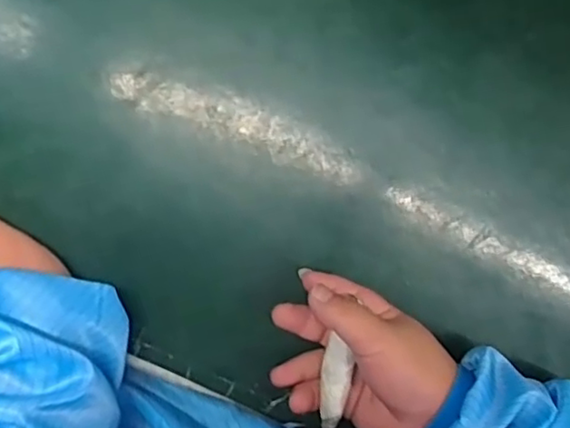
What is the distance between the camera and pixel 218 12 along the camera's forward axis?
41.0 centimetres

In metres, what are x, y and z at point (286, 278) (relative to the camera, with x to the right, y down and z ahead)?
(0.002, 0.041, 0.407)

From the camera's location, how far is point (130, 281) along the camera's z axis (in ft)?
1.373

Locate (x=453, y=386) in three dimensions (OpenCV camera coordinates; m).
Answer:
(0.096, 0.099, 0.347)

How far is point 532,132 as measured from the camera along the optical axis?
0.402 meters

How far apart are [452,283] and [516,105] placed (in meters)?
0.126

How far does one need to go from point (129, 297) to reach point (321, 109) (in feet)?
0.553

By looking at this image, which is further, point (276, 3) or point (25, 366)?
point (276, 3)

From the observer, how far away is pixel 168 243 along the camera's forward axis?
0.415 m

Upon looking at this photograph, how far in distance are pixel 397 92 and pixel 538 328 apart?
0.598 ft

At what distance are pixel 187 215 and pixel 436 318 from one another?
0.172 m

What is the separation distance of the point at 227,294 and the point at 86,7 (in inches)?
7.41

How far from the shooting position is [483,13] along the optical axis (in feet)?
1.292

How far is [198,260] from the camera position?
1.360 feet

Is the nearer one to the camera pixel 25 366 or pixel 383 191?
pixel 25 366

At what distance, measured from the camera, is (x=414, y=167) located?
39.8 cm

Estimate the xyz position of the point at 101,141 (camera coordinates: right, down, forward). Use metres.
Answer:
(-0.106, -0.043, 0.410)

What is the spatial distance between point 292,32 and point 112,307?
0.198 meters

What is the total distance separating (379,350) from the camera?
34.7 centimetres

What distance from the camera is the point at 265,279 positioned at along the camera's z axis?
0.410m
